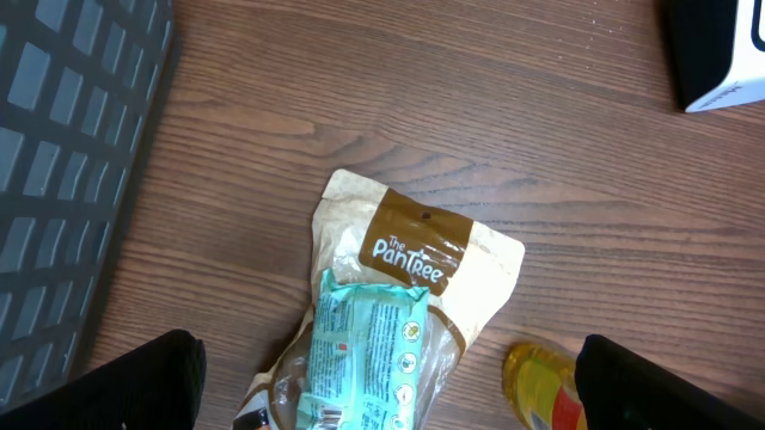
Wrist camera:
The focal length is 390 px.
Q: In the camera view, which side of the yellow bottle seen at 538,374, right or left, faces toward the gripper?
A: left
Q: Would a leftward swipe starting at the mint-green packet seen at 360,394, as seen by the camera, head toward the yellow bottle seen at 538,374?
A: no
